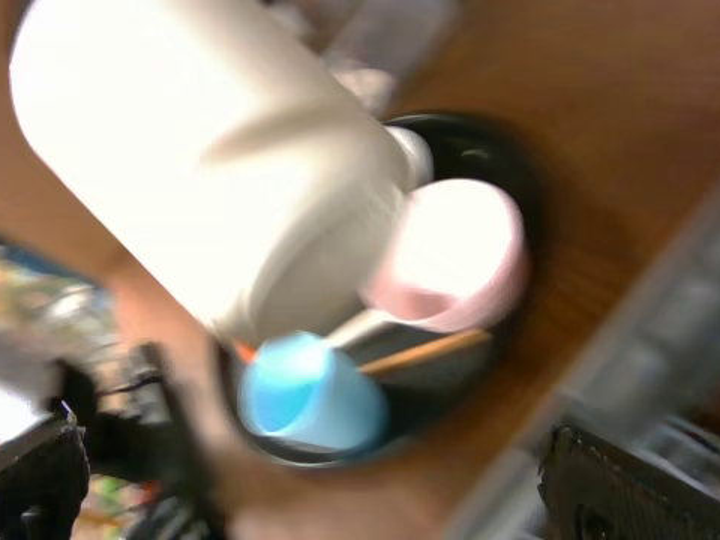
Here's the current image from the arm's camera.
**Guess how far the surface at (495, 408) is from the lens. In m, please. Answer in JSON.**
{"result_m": 0.332}

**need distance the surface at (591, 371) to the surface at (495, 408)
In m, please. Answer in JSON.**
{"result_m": 0.134}

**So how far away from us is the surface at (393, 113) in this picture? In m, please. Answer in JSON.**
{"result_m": 0.577}

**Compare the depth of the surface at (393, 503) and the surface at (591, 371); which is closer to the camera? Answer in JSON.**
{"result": "surface at (591, 371)"}

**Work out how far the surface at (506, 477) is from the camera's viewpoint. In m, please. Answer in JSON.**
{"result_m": 0.209}

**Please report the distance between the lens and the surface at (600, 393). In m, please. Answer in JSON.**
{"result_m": 0.208}

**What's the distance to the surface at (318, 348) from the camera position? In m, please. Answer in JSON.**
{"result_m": 0.343}

